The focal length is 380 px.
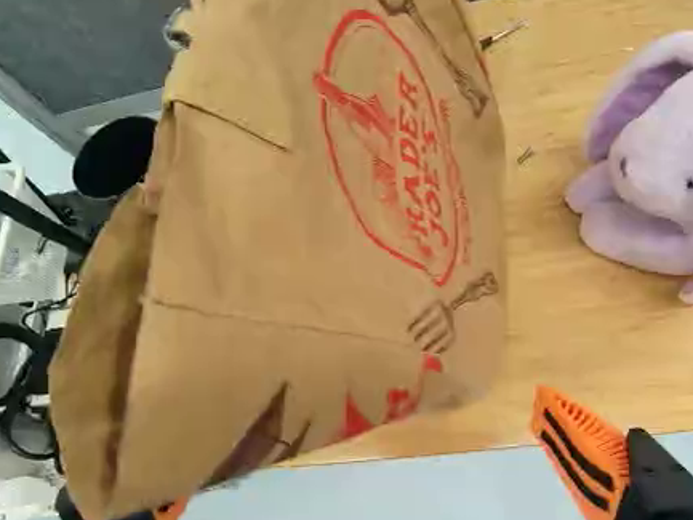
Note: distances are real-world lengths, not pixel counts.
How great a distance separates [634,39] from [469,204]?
37.1 centimetres

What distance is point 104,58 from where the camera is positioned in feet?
2.287

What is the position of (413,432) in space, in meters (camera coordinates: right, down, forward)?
(0.065, 0.169, 0.351)

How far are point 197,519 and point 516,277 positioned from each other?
3.690 ft

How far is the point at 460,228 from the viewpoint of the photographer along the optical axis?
1.091 feet

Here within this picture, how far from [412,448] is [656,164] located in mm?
309

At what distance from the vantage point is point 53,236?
0.621 meters

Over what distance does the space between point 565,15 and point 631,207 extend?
34.7 cm

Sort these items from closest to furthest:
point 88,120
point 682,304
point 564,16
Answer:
point 682,304 → point 564,16 → point 88,120

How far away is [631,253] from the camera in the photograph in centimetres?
34.5

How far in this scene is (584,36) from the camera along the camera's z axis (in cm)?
51.9

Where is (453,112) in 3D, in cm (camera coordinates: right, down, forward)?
(9.7, -13.1, 35.7)

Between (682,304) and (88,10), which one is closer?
(682,304)

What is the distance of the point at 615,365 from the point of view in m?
0.334

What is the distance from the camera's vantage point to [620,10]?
0.524 metres

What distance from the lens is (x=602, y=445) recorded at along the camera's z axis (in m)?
0.118

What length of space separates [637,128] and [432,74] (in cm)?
16.2

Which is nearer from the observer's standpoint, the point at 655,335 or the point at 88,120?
the point at 655,335

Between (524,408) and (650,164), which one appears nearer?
(650,164)

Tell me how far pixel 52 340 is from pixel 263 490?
647 millimetres

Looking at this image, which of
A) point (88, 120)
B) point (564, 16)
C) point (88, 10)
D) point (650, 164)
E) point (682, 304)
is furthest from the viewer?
point (88, 120)

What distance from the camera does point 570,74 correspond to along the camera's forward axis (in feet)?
1.631

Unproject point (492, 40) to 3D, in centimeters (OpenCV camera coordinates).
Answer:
(20.1, -29.9, 55.2)
